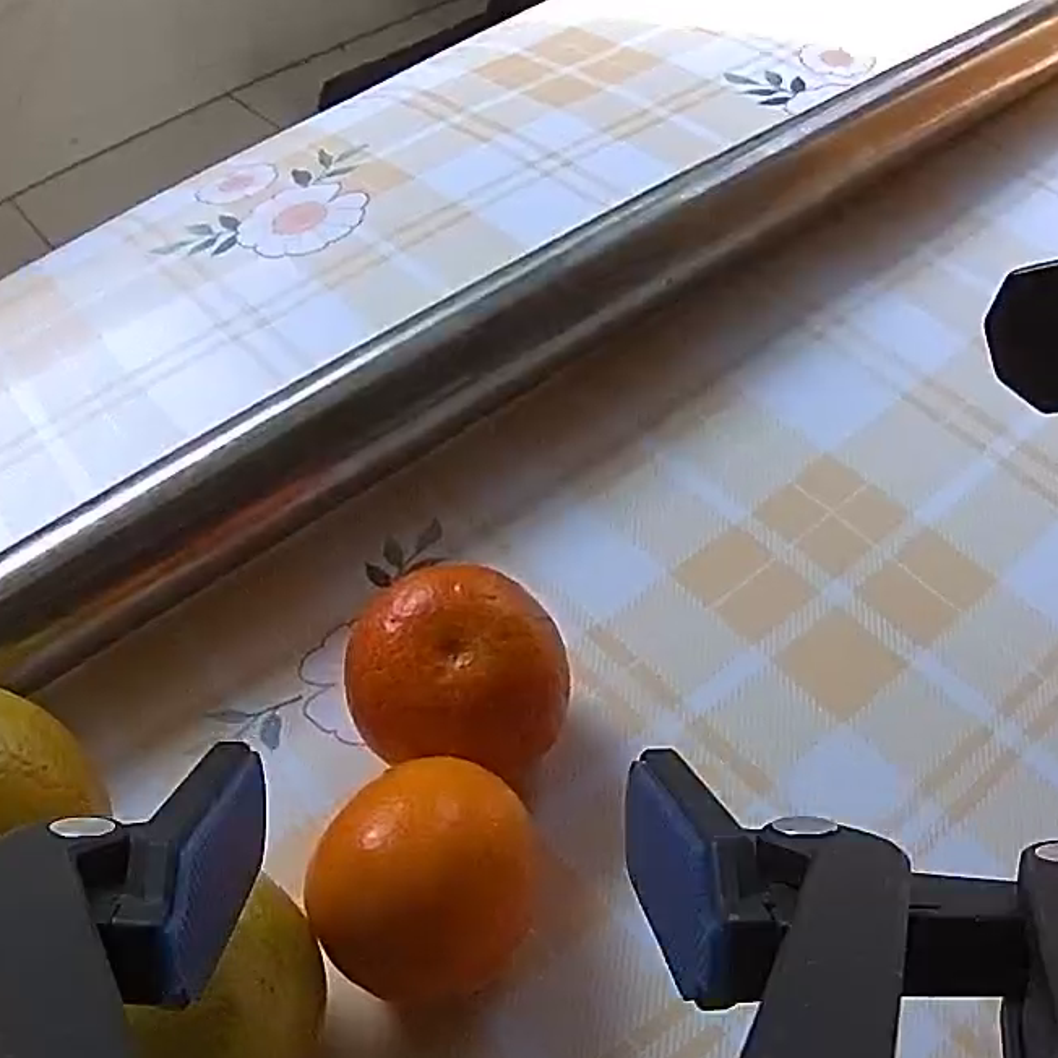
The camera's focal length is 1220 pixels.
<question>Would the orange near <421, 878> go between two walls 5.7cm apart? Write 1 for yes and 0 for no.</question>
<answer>1</answer>
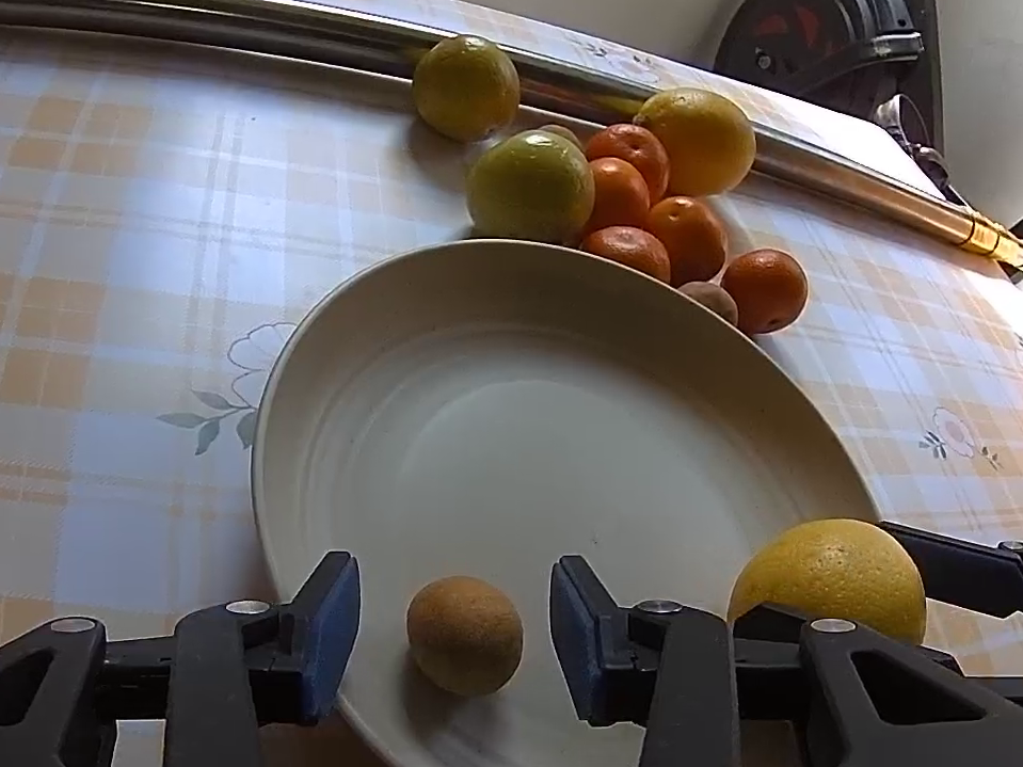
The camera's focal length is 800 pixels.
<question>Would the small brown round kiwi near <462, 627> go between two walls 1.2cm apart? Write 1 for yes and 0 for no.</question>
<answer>0</answer>
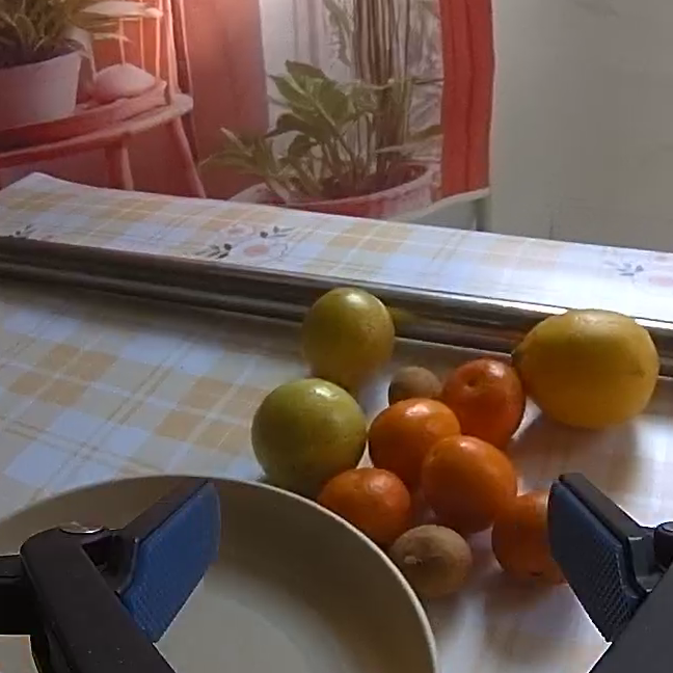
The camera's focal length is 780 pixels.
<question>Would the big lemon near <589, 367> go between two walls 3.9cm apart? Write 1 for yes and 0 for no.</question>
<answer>0</answer>
